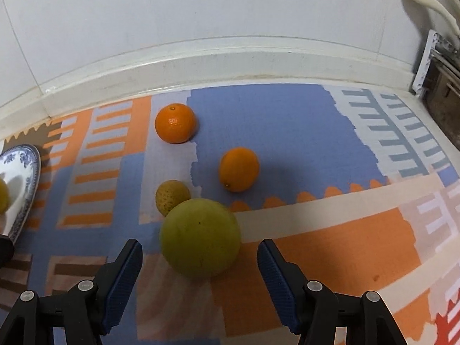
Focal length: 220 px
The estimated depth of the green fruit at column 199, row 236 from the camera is 10.9 centimeters.
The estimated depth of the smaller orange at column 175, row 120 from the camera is 19.0 centimeters.
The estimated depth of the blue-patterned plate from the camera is 22.0 centimeters.
